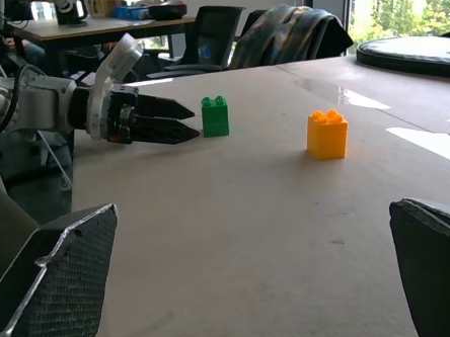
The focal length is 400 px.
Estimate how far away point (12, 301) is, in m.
0.06
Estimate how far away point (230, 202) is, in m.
0.33
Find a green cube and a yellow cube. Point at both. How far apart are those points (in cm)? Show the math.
Green cube: at (214, 108), depth ≈ 45.4 cm
Yellow cube: at (326, 129), depth ≈ 37.7 cm
Offset in the image plane ≈ 11.1 cm
Depth offset = 45.4 − 37.7 = 7.7 cm
Distance = √(offset in the image plane² + depth offset²) = √(11.1² + 7.7²) = 13.5 cm
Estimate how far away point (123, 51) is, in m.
0.44
